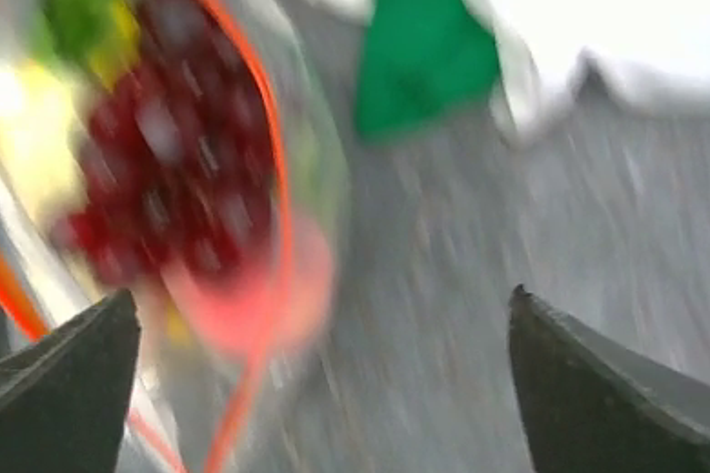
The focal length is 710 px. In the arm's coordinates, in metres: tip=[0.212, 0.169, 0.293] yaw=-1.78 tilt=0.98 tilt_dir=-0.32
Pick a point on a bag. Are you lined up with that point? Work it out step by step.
Bag: pixel (130, 108)
Where the gripper would land if lowered vertically: (271, 310)
Gap right in the image ~ -0.051 m
Gap up in the image ~ 0.069 m
Image right, in the arm's axes = (cos(yaw), sin(yaw)) = (cos(-1.78), sin(-1.78)) = (-0.208, -0.978)
Image up, in the arm's axes = (-sin(yaw), cos(yaw)) = (0.978, -0.208)
Move = gap right * image right + gap up * image up = -0.051 * (-0.208, -0.978) + 0.069 * (0.978, -0.208) = (0.078, 0.036) m
New position = tip + move = (0.212, 0.169) + (0.078, 0.036) = (0.290, 0.205) m
Distance to move = sqrt(0.078**2 + 0.036**2) = 0.086 m
Lined up (within 0.02 m)? 0.086 >= 0.02, so no
